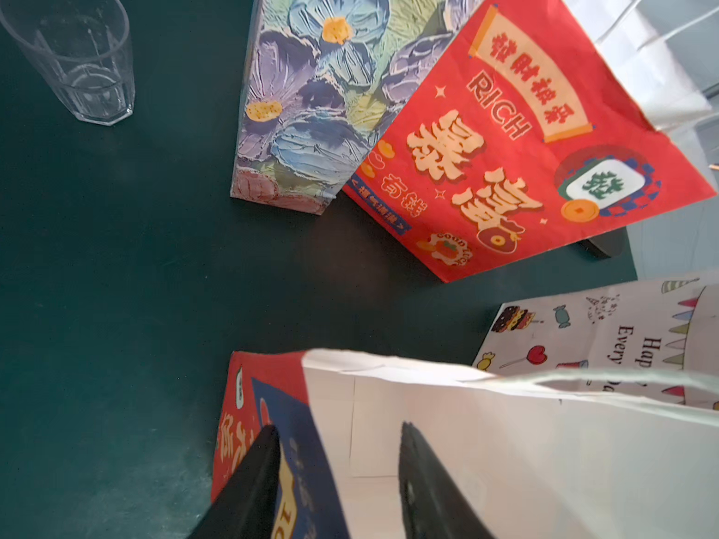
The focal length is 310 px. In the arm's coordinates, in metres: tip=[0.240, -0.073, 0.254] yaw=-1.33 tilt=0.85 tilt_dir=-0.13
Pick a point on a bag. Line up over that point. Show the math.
Bag: at (666, 339)
Going straight down, the gripper lands at: (246, 395)
Gap right in the image ≈ 0.323 m
Gap up in the image ≈ 0.045 m
Image right, in the arm's axes = (cos(yaw), sin(yaw)) = (cos(-1.33), sin(-1.33)) = (0.238, -0.971)
Image up, in the arm's axes = (-sin(yaw), cos(yaw)) = (0.971, 0.238)
Move = gap right × image right + gap up × image up = 0.323 × (0.238, -0.971) + 0.045 × (0.971, 0.238) = (0.121, -0.303) m
Goal = tip + move = (0.240, -0.073) + (0.121, -0.303) = (0.361, -0.376) m
Distance to move = √(0.121² + (-0.303)²) = 0.326 m
Lined up before moving (within 0.02 m)? 0.326 ≥ 0.02, so no
